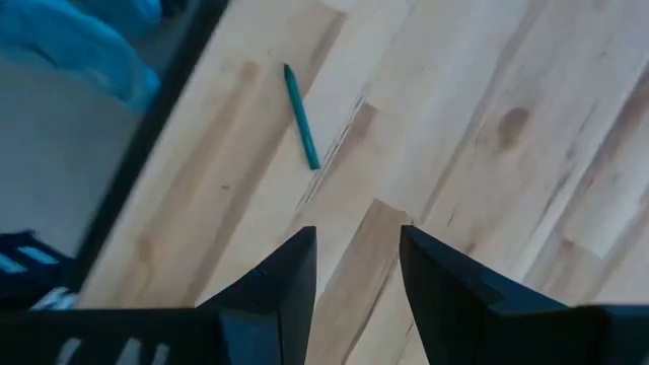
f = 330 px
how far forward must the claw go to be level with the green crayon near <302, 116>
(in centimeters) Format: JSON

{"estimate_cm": 17.7}

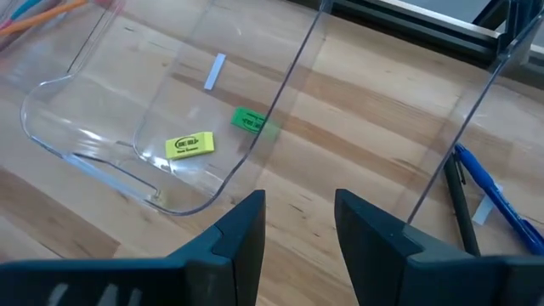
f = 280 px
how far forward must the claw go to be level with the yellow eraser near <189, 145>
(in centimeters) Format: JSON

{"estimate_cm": 17.2}

